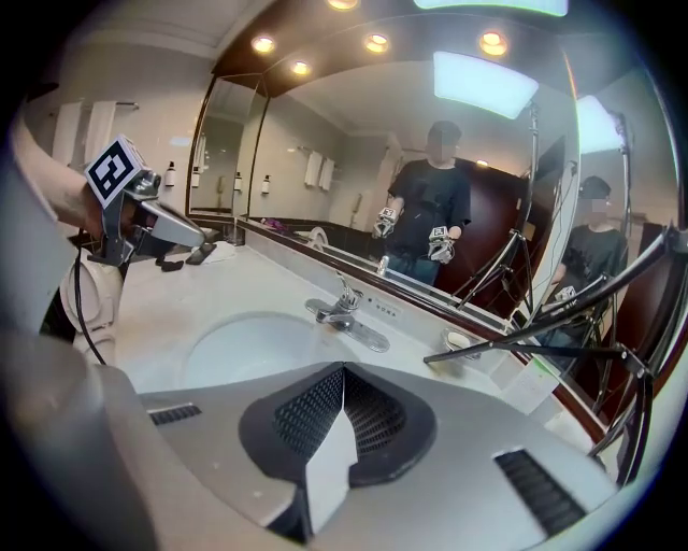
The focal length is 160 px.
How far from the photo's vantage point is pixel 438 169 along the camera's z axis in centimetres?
80.3

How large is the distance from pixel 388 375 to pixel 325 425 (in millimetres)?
53

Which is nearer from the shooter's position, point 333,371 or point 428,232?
point 333,371

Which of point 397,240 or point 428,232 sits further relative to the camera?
point 397,240

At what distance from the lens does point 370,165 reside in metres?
1.69

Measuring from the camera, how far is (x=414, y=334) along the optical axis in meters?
0.43

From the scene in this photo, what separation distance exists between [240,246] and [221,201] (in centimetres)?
71.9

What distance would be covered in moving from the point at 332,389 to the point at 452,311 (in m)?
0.39

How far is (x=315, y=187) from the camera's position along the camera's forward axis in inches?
66.57

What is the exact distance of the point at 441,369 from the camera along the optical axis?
343 mm

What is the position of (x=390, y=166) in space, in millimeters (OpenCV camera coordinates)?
(517, -1287, 1608)

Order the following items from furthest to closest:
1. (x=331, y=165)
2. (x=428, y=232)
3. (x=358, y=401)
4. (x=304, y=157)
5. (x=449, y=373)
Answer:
(x=331, y=165) > (x=304, y=157) > (x=428, y=232) > (x=449, y=373) > (x=358, y=401)

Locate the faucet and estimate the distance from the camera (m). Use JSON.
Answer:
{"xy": [344, 306], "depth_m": 0.387}

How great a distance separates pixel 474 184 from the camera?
111.3 centimetres

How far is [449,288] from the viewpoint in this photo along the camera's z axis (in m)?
1.39

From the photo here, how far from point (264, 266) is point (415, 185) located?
38.34 inches

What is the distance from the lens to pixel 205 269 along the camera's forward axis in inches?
20.22

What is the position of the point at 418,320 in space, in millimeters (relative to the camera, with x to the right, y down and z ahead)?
(198, 112, 411)
